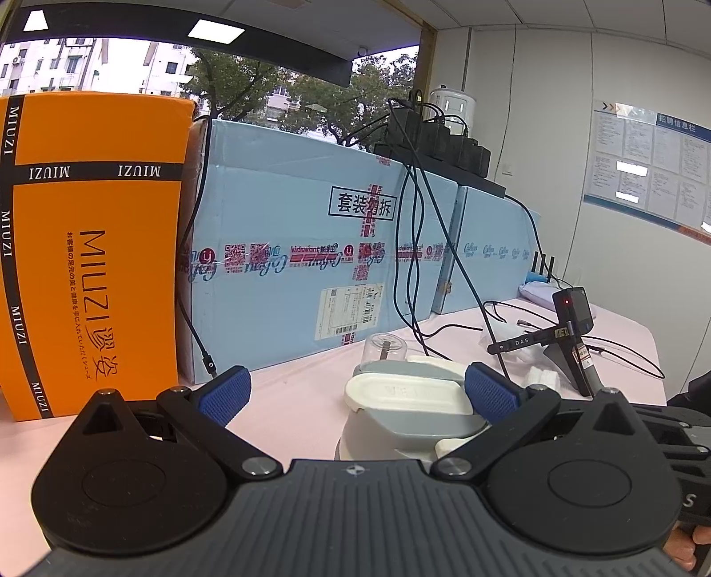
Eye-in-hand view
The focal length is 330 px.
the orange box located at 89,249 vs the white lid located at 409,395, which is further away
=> Probably the orange box.
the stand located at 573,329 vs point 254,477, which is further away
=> Probably the stand located at 573,329.
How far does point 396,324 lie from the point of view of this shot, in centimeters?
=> It's about 60.5 centimeters away.
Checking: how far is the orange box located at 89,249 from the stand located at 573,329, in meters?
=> They're about 0.625 meters apart.
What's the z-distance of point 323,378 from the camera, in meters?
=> Roughly 0.419 meters.
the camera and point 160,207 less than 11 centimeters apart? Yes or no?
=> No
